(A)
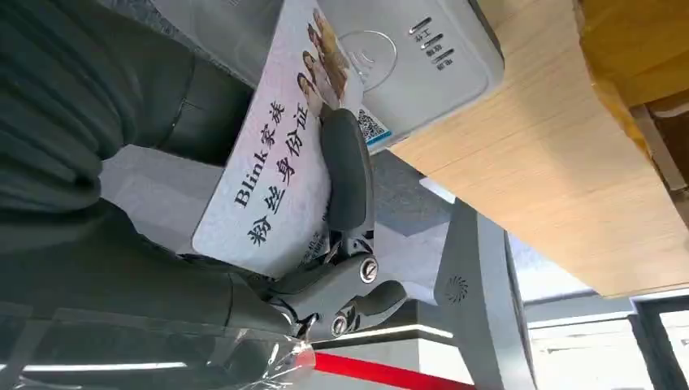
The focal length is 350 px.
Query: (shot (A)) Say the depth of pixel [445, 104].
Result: 0.5 ft
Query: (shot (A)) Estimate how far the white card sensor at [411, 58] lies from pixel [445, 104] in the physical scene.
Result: 0.1 ft
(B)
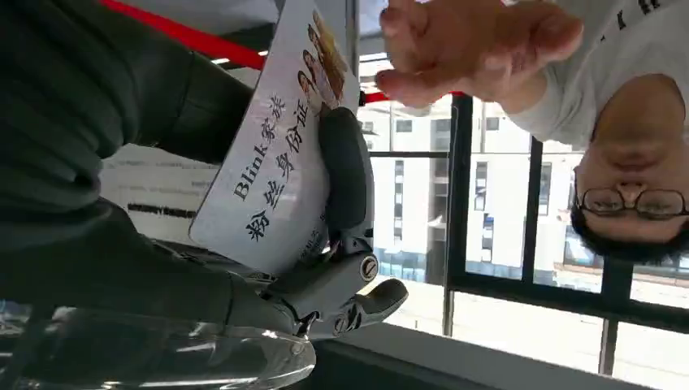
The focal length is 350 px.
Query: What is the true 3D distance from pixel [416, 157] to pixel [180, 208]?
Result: 7.7 ft
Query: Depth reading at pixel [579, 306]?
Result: 8.9 ft
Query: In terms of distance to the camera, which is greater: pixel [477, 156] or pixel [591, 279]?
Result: pixel [477, 156]
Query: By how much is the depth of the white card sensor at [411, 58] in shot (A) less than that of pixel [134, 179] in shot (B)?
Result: 11.8 ft
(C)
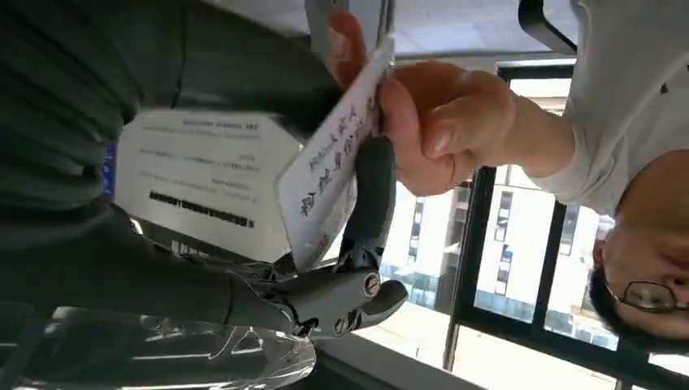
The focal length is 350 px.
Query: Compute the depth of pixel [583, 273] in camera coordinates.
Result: 8.8 ft
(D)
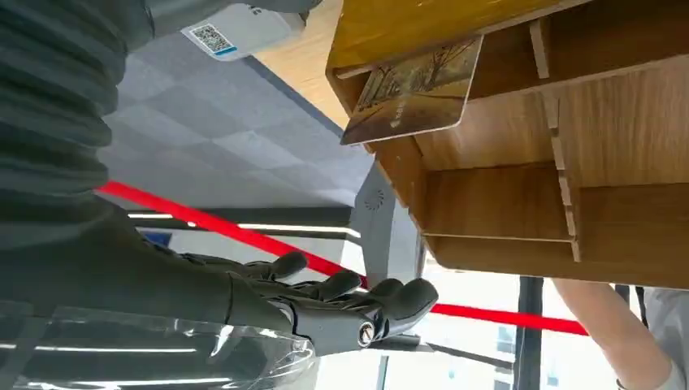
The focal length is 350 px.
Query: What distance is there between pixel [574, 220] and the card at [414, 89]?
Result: 0.4 ft
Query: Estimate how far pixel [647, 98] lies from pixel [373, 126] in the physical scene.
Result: 0.5 ft
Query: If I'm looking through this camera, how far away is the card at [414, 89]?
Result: 0.5 ft
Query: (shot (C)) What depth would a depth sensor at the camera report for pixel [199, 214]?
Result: 11.6 ft
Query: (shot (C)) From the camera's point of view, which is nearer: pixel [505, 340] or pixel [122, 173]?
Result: pixel [505, 340]
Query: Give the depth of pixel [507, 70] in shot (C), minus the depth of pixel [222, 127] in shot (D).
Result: 2.5 ft
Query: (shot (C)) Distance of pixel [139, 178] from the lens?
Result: 13.3 ft
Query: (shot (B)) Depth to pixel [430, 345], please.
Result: 9.8 ft
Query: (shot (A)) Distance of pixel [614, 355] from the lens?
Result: 8.7 ft
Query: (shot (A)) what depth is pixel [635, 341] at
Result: 8.5 ft
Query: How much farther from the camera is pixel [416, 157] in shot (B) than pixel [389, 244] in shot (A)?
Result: 4.2 ft
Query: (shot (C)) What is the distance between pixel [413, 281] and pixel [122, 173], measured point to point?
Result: 11.9 ft
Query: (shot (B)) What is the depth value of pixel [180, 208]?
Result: 11.2 ft
